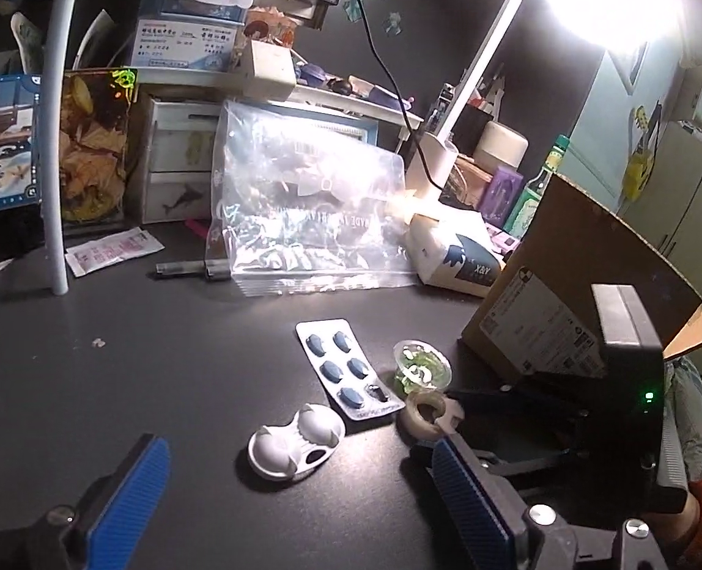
**Question:** Estimate the distance between the camera and the point at (179, 278).
**Answer:** 282 mm

**Question:** From the camera, how far is the point at (303, 118)?
**Answer:** 350 mm

**Question:** Looking at this photo, what's the depth of the point at (36, 431)?
**Answer:** 136 mm

**Question:** So how far away from us is the point at (490, 266) in this picture?
**Answer:** 414 mm

**Question:** Find the distance between the point at (303, 118) and the point at (509, 346).
**Answer:** 290 mm

**Question:** What is the depth value of the point at (358, 259)?
**Answer:** 373 mm

**Question:** Depth reading at the point at (509, 346)?
**Answer:** 311 mm

**Question:** How far apart are the point at (358, 259) and the point at (36, 431) in real space, point to point?
**Answer:** 310 mm

